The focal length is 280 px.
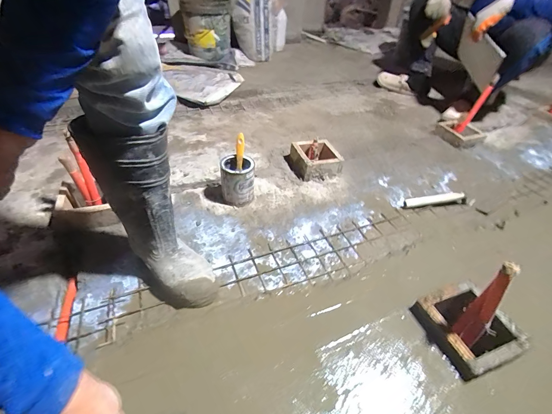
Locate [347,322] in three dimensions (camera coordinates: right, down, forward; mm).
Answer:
(154, 246, 597)

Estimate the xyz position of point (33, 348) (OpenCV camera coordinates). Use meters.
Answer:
(-0.239, 0.140, 0.275)

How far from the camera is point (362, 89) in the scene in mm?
1662

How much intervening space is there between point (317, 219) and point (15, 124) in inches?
27.82

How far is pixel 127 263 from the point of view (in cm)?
71.8

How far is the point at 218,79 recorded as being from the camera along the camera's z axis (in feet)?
5.208

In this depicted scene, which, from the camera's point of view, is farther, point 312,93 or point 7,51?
point 312,93

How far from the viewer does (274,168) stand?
1.050m

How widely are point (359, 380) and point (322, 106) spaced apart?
136.6 cm

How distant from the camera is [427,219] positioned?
2.839 feet

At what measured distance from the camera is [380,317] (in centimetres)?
60.9

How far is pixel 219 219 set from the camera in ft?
2.759

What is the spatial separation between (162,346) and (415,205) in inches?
32.23

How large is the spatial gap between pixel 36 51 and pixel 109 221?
58.7 centimetres

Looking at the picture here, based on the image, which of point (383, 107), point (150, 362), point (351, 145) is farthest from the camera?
point (383, 107)

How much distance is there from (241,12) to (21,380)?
2.037 m

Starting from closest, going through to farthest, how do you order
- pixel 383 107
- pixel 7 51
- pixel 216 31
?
1. pixel 7 51
2. pixel 383 107
3. pixel 216 31

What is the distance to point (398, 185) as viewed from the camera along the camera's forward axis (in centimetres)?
101.3

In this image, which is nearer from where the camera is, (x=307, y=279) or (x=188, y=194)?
(x=307, y=279)

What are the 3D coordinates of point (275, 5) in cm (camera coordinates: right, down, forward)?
(-0.4, -126.8, 175.2)

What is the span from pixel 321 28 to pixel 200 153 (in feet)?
6.501

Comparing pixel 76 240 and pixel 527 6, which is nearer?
pixel 76 240

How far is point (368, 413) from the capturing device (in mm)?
473
